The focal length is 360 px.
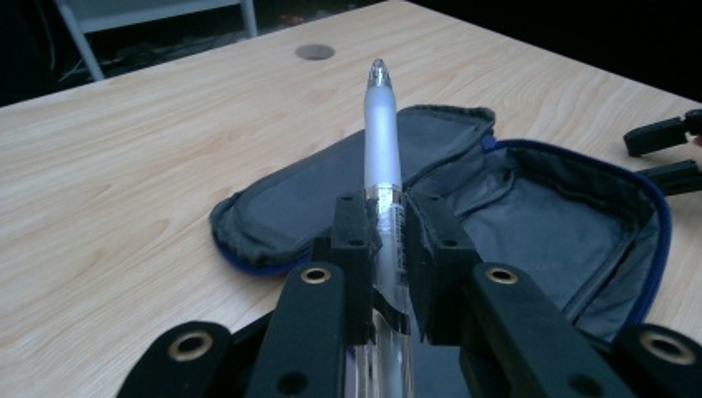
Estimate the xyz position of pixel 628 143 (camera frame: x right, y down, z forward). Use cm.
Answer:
(24.8, -5.0, 31.8)

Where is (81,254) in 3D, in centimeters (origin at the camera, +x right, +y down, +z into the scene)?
(-17.3, 3.5, 22.9)

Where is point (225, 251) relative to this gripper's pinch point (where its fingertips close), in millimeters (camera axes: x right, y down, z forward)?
(-85, 24, 101)

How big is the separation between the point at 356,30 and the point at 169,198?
37.5 centimetres

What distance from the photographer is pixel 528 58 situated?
1.540 feet

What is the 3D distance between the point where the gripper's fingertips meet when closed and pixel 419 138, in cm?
17.9

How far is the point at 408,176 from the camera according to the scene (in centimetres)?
23.8

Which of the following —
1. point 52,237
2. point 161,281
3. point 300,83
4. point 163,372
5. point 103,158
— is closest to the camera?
point 163,372

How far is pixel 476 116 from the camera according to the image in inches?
11.33

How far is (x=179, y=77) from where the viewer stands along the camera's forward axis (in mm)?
400

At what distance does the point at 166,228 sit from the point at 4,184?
141mm

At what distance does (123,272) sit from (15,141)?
0.197 metres

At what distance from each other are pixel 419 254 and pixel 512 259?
174 millimetres

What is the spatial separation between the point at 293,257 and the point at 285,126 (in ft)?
0.587

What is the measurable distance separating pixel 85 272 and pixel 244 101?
0.701 feet

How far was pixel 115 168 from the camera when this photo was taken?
0.288 meters

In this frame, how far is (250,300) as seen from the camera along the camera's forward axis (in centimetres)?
21.2

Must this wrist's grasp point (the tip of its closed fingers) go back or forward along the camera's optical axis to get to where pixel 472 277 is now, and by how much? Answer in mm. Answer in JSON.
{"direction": "back", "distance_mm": 42}

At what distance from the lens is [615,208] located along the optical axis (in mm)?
243

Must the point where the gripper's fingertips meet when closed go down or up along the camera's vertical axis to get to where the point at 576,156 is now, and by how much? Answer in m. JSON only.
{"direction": "up", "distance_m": 0.037}

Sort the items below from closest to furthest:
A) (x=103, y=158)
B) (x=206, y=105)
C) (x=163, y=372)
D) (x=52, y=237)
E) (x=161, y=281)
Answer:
(x=163, y=372), (x=161, y=281), (x=52, y=237), (x=103, y=158), (x=206, y=105)

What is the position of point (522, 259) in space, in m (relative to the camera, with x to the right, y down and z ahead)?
(0.111, 0.039, 0.232)

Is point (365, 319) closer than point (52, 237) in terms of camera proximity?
Yes

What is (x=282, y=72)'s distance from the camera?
417 millimetres

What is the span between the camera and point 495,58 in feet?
1.521

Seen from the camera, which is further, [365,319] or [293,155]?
[293,155]

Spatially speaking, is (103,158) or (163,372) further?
(103,158)
